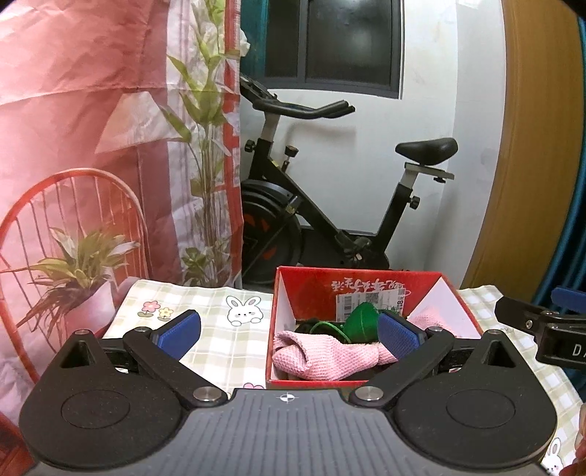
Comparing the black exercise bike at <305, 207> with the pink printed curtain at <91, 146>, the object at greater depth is the black exercise bike.
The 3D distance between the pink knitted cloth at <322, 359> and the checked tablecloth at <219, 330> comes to 265 mm.
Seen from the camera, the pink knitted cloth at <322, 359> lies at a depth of 277 mm.
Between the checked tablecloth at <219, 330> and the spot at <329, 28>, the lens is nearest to the checked tablecloth at <219, 330>.
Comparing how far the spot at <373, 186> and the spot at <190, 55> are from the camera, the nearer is the spot at <190, 55>.
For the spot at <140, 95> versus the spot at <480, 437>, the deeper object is the spot at <140, 95>.
